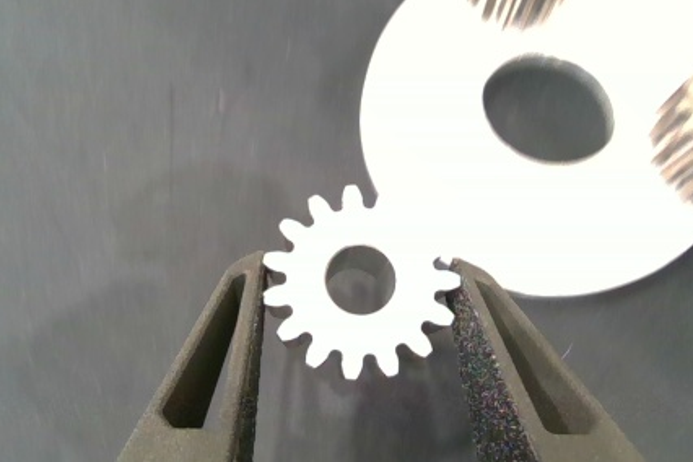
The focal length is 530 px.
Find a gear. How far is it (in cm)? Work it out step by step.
Pixel: (357, 233)
Endpoints: (294, 220), (401, 344)
Span in the image = √((401 - 294)² + (344 - 220)²) = 164 px
Physical span ≈ 3.4 cm
Distance = focal length × physical span / span in the image = 530 × 3.4 / 164 = 11.0 cm
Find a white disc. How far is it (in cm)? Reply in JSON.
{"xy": [570, 226], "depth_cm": 19.5}
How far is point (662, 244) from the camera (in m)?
0.191
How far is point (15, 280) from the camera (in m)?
0.211
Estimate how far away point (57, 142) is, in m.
0.223
